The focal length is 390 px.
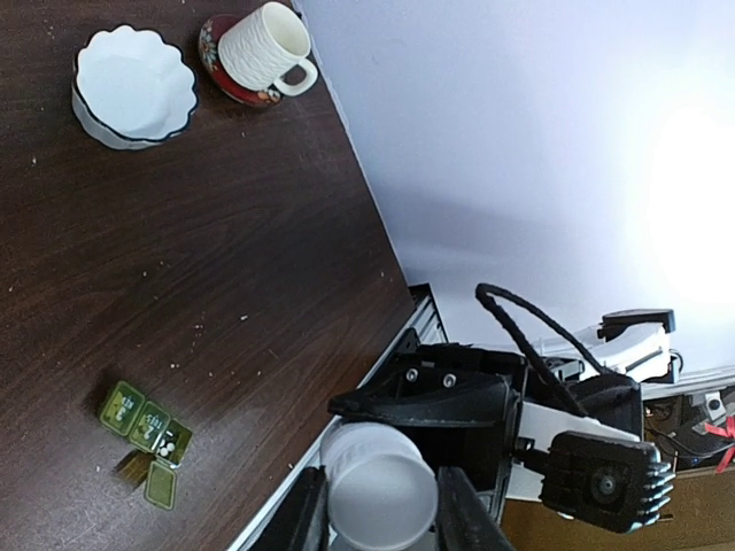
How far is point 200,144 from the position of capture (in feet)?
1.281

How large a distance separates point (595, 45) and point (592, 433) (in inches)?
24.09

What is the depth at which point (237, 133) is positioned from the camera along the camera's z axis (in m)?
0.441

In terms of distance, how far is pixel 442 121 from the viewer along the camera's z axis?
644mm

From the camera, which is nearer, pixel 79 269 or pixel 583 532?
pixel 79 269

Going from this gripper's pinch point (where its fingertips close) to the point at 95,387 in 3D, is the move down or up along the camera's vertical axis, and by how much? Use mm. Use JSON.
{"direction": "down", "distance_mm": 31}

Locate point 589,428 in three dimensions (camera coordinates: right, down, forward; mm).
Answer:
(100, 67, 156)

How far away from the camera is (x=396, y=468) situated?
0.284ft

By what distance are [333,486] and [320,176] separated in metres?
0.541

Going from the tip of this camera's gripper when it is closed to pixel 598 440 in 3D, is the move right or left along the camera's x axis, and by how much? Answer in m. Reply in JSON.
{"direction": "right", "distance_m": 0.087}

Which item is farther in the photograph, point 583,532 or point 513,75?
point 583,532

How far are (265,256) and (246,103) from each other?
21.3cm

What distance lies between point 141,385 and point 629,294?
0.756 m

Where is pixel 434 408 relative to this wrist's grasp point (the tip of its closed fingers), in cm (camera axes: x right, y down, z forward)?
(2.1, -0.7, 4.9)

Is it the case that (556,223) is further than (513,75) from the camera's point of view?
Yes

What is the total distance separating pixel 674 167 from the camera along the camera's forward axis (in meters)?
0.493

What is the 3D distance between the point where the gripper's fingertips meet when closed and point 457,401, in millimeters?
65

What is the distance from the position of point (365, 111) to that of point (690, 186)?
61.4cm

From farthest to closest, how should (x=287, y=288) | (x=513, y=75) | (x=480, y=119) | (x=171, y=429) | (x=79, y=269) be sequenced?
1. (x=480, y=119)
2. (x=513, y=75)
3. (x=287, y=288)
4. (x=171, y=429)
5. (x=79, y=269)

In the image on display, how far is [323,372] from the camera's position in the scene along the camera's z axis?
1.651 ft

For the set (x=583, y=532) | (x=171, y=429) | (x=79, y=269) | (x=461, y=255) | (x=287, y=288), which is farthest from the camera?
(x=583, y=532)

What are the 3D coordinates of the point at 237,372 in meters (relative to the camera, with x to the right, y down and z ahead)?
(-0.151, 0.091, 0.389)

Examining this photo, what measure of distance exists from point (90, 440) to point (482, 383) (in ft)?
1.005

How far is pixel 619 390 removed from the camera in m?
0.206

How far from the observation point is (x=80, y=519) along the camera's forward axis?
0.696 ft

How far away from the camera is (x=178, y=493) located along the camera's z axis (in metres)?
0.297

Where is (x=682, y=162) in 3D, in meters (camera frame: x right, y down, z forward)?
(0.508, -0.208, 0.483)
